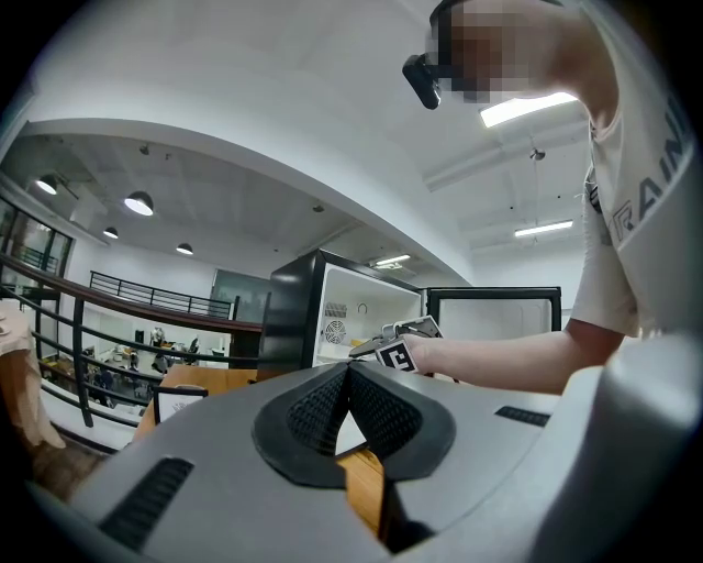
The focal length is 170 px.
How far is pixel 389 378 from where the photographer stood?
0.080 meters

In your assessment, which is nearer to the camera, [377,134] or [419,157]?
[377,134]

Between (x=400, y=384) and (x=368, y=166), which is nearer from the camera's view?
(x=400, y=384)

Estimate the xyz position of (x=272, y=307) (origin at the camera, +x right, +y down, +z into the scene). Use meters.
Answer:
(-0.206, 0.070, 0.434)

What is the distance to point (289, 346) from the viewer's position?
0.984 ft

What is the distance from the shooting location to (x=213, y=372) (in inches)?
23.60

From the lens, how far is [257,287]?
538.2cm

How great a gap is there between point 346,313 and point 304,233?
368.4 cm

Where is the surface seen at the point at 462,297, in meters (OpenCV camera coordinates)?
(0.344, 0.046, 0.436)

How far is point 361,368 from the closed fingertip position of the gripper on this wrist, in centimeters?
1.5

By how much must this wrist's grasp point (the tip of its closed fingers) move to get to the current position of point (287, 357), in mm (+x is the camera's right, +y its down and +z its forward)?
(-126, 96, 189)

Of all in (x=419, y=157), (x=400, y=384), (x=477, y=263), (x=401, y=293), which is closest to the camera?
(x=400, y=384)

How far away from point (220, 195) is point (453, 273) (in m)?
4.949

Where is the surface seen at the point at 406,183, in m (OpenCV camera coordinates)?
(0.898, -1.498, 2.211)

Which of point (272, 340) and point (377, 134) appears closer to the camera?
point (272, 340)

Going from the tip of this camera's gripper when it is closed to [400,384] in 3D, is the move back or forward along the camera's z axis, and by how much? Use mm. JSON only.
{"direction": "back", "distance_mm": 37}

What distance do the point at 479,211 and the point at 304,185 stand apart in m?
3.636

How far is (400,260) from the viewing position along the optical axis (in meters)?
4.675

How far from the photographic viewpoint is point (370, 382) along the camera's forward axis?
8.3cm

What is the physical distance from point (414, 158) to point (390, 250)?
2.509 meters

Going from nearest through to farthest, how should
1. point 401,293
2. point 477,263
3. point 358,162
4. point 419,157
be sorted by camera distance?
point 401,293 → point 358,162 → point 419,157 → point 477,263

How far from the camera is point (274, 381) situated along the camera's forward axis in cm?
7.8

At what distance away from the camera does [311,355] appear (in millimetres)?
263

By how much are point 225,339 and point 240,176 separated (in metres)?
4.105

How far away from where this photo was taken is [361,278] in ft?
1.195

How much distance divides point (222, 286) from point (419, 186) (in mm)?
6060

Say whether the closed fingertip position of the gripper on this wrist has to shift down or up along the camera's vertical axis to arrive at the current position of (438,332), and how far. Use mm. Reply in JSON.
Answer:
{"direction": "down", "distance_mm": 45}
